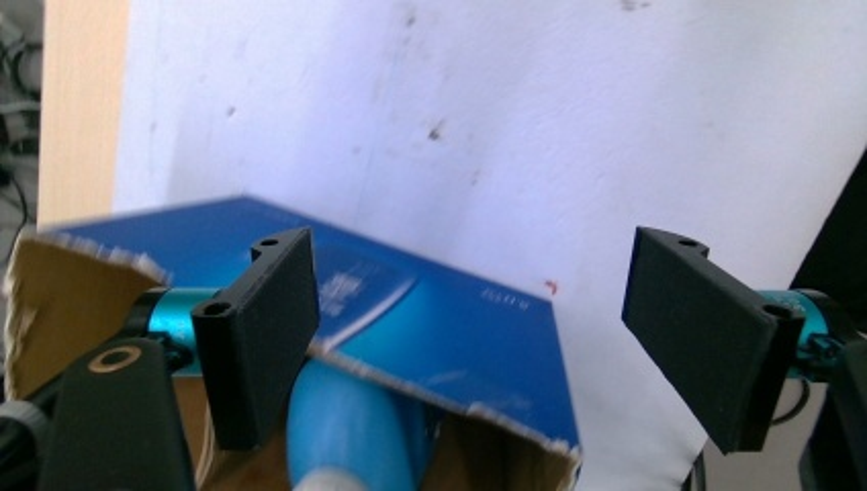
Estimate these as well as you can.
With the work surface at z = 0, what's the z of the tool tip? 8 inches
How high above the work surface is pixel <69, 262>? 5 inches
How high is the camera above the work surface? 12 inches
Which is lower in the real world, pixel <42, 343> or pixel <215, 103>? pixel <215, 103>
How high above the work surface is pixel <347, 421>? 7 inches
